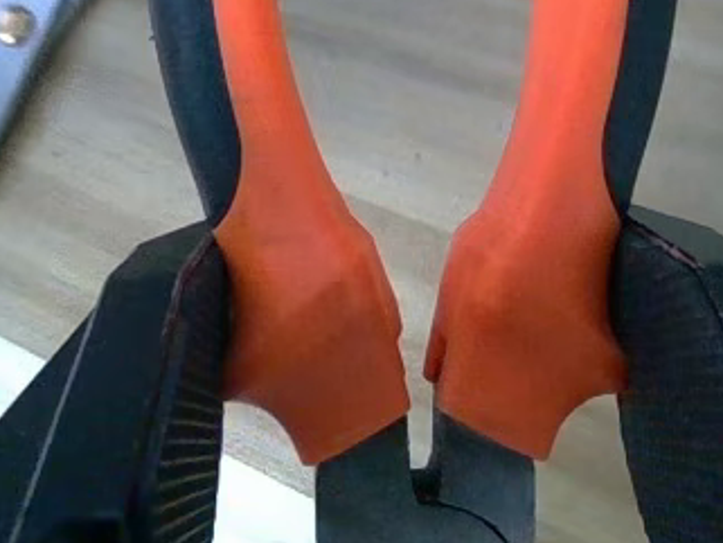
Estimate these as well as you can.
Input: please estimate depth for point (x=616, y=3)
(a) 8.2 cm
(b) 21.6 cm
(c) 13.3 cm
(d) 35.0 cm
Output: (a)
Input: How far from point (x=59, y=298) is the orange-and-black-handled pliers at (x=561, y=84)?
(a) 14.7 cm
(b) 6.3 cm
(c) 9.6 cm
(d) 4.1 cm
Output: (a)
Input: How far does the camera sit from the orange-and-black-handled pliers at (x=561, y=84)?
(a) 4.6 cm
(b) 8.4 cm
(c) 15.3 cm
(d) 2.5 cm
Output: (b)
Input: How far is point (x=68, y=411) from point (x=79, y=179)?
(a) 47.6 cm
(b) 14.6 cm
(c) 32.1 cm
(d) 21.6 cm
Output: (b)
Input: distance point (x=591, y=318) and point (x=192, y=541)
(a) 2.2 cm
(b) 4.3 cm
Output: (b)
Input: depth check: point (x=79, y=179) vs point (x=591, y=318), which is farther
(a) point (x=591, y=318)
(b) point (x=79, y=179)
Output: (b)
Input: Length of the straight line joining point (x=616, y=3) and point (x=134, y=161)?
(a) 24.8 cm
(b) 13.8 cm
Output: (b)
